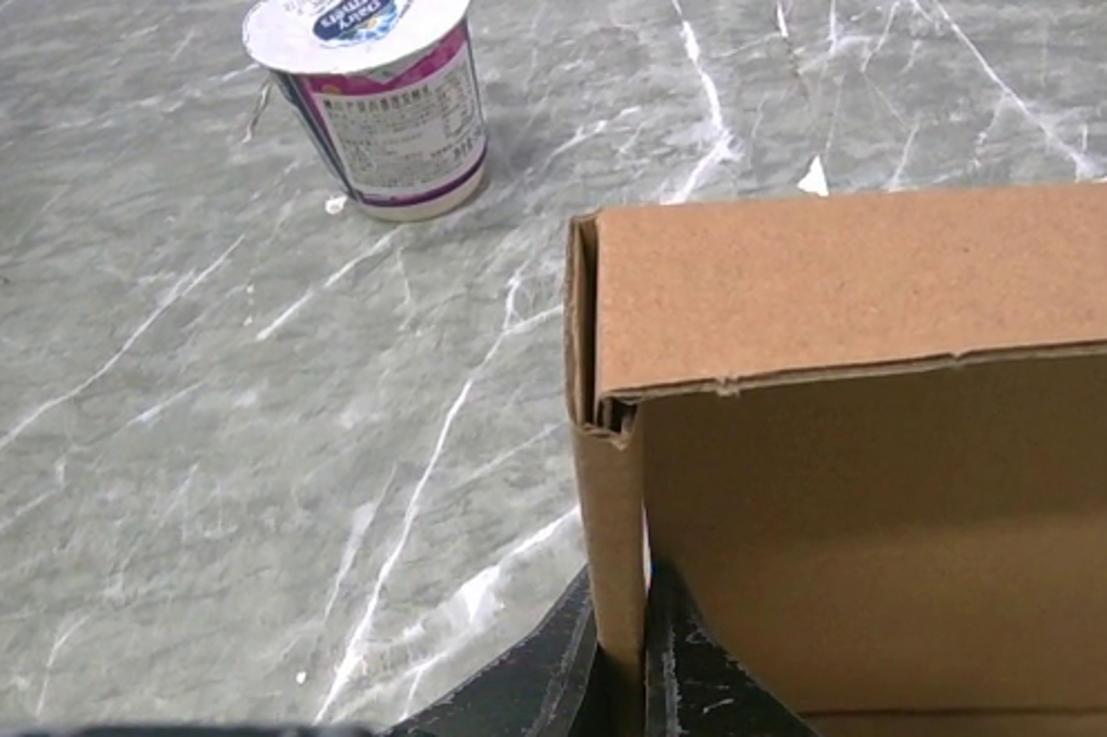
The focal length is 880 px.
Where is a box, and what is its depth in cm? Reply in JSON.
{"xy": [1014, 466], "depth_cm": 13.2}
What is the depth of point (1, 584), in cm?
23.8
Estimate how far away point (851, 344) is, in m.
0.08
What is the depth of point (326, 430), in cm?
26.1
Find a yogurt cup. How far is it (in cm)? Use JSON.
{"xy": [359, 41], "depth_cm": 26.8}
